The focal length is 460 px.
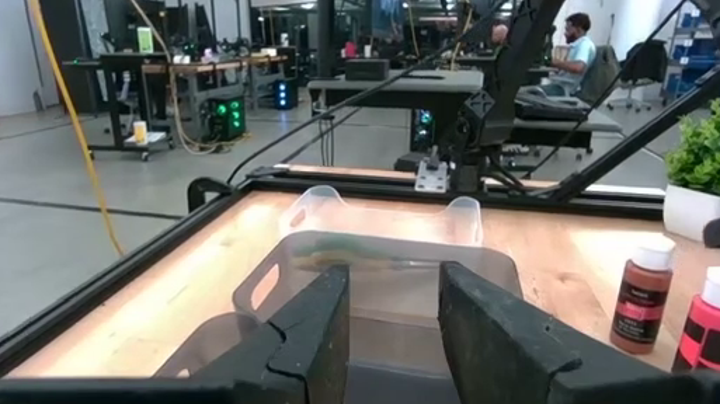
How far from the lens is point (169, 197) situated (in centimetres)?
327.8

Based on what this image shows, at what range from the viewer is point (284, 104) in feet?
17.246

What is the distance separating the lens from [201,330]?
10.88 inches

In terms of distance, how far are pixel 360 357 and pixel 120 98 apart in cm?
469.1

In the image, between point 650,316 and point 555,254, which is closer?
point 650,316

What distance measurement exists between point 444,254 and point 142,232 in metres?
2.671

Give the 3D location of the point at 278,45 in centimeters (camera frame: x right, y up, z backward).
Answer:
(-92.6, 177.8, -512.7)

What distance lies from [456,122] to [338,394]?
0.666 m

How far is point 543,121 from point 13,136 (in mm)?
5728

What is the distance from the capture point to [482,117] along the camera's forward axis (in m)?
0.669

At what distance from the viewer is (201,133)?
15.051ft

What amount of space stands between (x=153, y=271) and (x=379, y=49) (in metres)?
1.044

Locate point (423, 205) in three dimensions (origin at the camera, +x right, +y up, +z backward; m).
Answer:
(0.100, -0.006, -0.729)

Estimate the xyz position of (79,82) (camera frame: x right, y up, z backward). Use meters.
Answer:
(-2.868, 1.226, -4.530)

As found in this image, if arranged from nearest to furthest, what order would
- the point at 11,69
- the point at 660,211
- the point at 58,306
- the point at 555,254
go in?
1. the point at 58,306
2. the point at 555,254
3. the point at 660,211
4. the point at 11,69

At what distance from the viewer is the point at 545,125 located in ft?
3.633

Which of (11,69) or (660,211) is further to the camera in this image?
(11,69)

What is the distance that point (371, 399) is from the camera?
0.286 metres

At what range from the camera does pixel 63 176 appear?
367.4 cm

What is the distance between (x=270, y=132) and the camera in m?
4.838

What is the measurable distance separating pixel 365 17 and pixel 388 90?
0.854 ft

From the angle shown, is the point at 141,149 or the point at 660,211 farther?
the point at 141,149

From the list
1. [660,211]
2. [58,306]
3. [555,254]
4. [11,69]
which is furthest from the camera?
[11,69]
